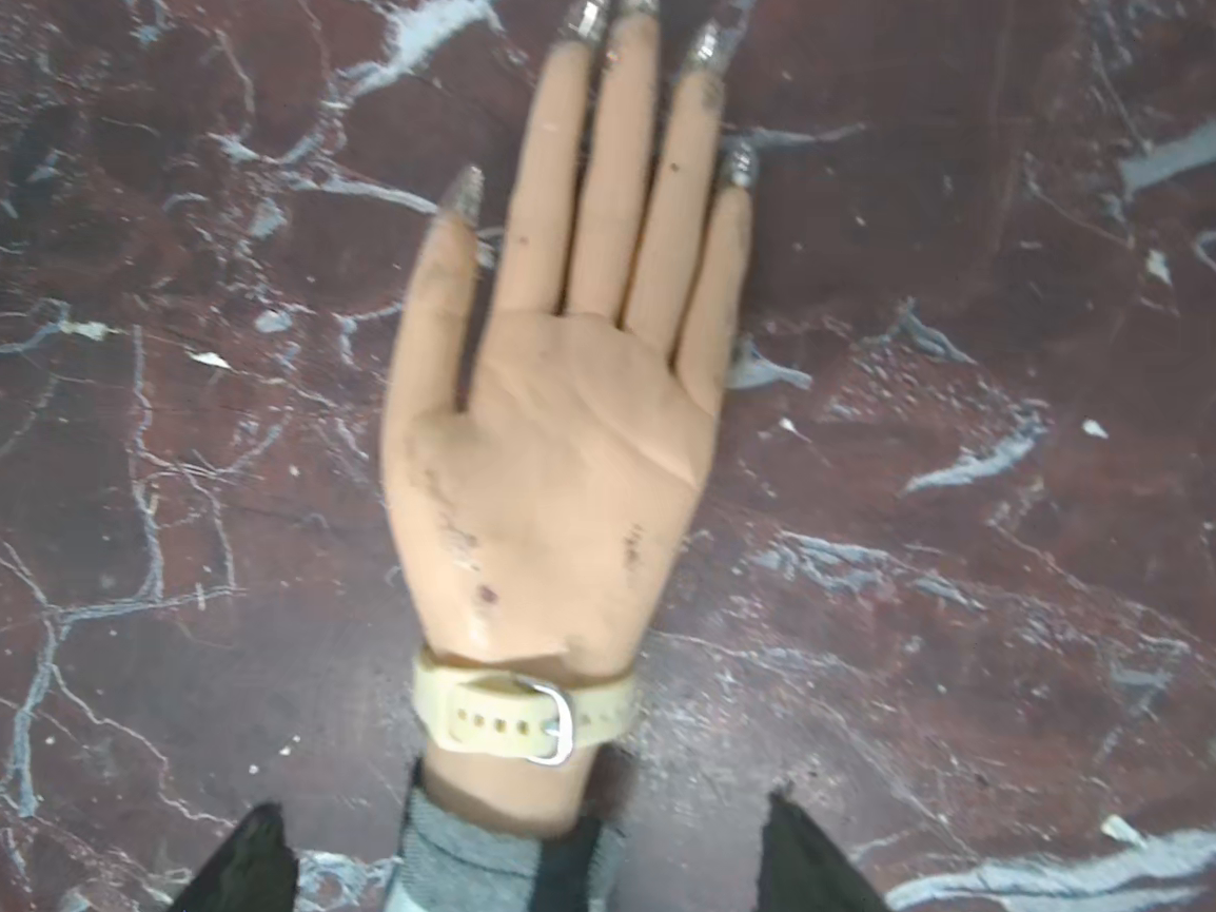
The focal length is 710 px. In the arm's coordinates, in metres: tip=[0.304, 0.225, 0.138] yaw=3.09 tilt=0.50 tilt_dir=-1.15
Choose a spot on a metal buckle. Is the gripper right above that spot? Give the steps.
Metal buckle: at (561, 732)
Going straight down, the gripper lands at: (605, 642)
Gap right in the picture ≈ -0.009 m
Gap up in the picture ≈ -0.018 m
Picture right, in the arm's axes = (cos(yaw), sin(yaw)) = (cos(3.09), sin(3.09)) = (-0.999, 0.052)
Picture up, in the arm's axes = (-sin(yaw), cos(yaw)) = (-0.052, -0.999)
Move = gap right · picture right + gap up · picture up = -0.009 · (-0.999, 0.052) + (-0.018) · (-0.052, -0.999) = (0.010, 0.018) m
Target = tip + move = (0.304, 0.225) + (0.010, 0.018) = (0.314, 0.243) m
Distance to move = √(0.010² + 0.018²) = 0.021 m
Lined up (within 0.02 m)? 0.021 ≥ 0.02, so no
